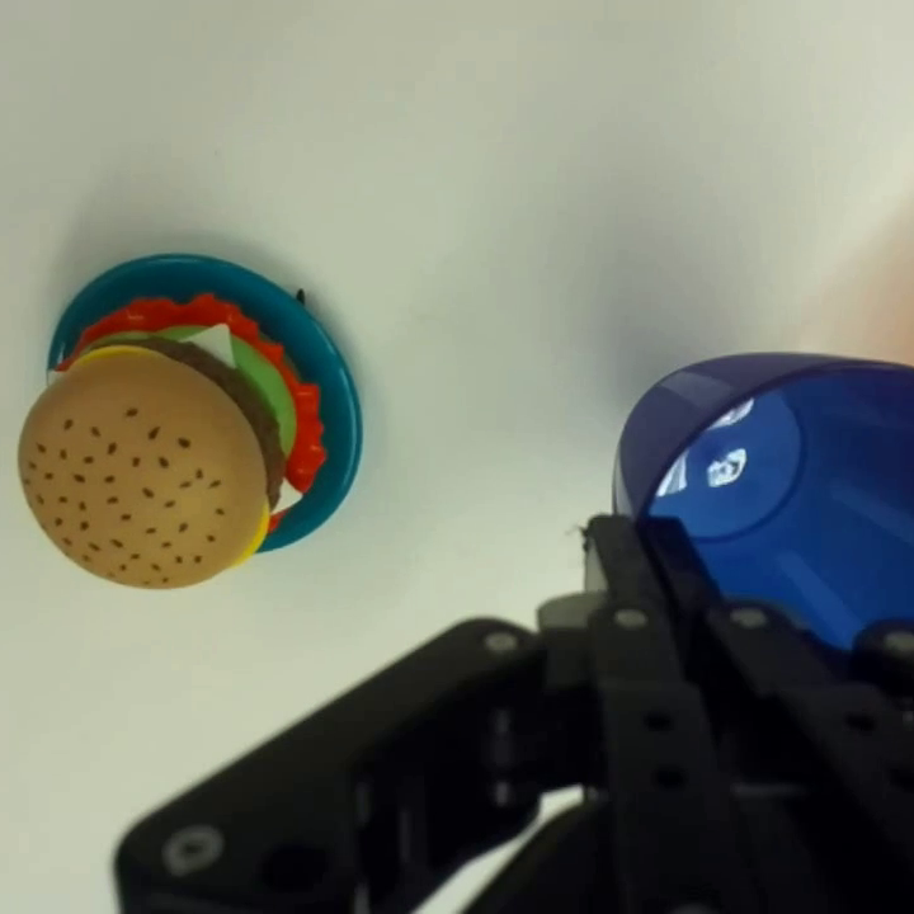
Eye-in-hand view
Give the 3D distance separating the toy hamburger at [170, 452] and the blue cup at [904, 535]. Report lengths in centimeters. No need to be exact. It's about 17 centimeters.
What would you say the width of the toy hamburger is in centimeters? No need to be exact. The toy hamburger: about 9 centimeters.
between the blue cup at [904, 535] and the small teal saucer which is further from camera The small teal saucer is further away.
